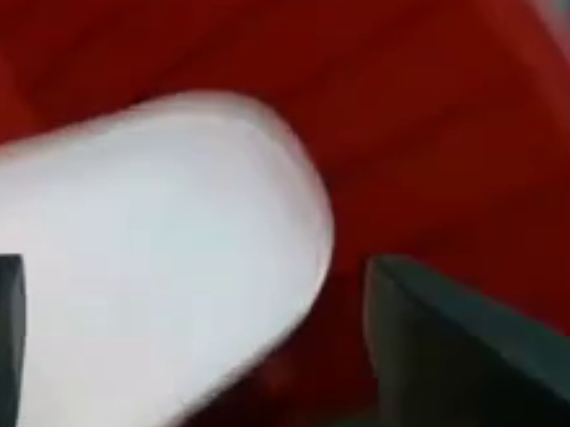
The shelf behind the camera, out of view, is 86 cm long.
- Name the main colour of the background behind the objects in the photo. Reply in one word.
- Red
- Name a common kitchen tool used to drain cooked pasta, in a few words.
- a colander
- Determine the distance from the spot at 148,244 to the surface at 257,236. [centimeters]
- 3.6 centimetres
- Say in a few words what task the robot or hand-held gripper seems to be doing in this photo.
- handling a white object
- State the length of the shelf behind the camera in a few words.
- 86 cm
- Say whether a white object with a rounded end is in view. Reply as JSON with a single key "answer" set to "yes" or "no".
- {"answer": "yes"}
